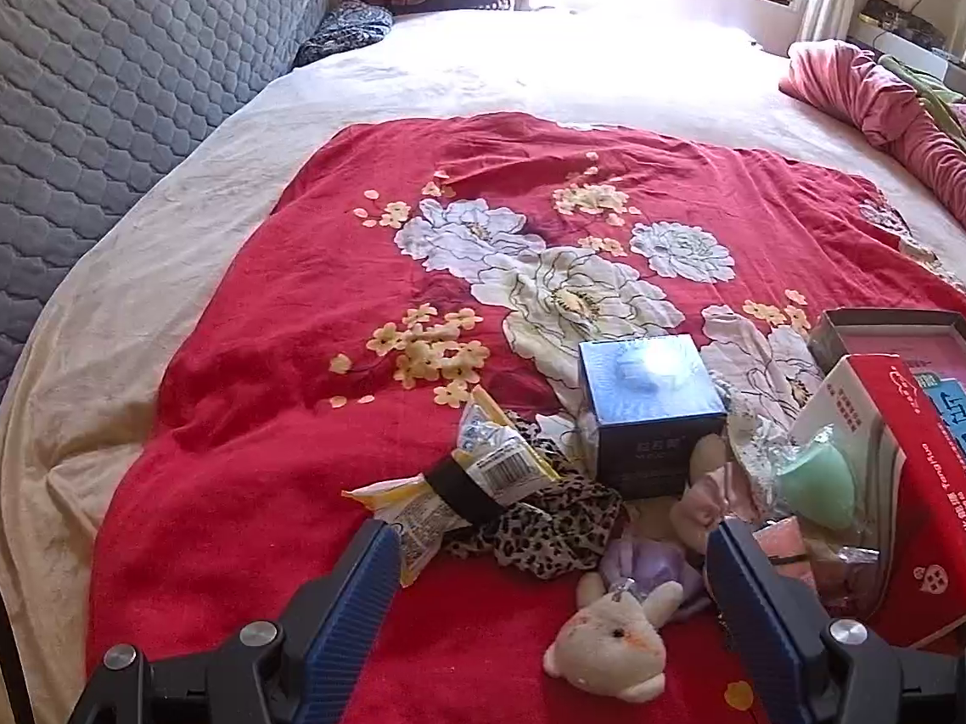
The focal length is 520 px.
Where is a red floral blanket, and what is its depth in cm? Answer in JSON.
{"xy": [326, 391], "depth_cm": 34.9}
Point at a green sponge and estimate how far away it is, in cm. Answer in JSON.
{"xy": [818, 485], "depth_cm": 26.2}
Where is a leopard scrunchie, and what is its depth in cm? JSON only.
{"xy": [547, 527], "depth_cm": 27.9}
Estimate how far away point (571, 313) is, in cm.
41.2
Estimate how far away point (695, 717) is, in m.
0.225
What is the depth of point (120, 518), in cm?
22.8
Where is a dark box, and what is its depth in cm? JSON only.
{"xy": [648, 417], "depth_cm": 27.9}
